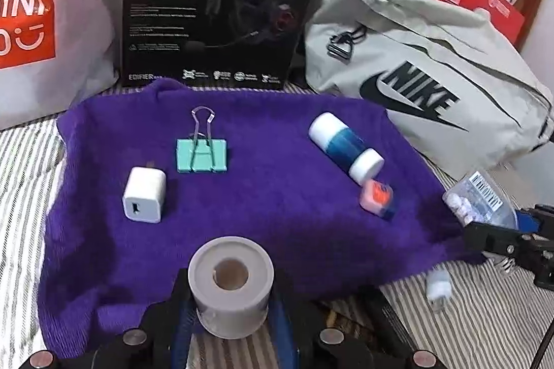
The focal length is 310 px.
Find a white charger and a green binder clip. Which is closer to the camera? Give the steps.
White charger: at (144, 195), depth ≈ 20.6 cm
Green binder clip: at (206, 154), depth ≈ 26.2 cm
Compare the depths: 20.6 < 26.2
Closer to the camera: white charger
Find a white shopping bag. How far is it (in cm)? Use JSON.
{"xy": [14, 44], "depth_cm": 19.0}
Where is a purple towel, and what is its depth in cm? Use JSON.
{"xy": [282, 195], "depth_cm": 26.3}
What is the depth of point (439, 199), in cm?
26.1
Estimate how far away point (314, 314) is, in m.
0.089
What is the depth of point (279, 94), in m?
0.313
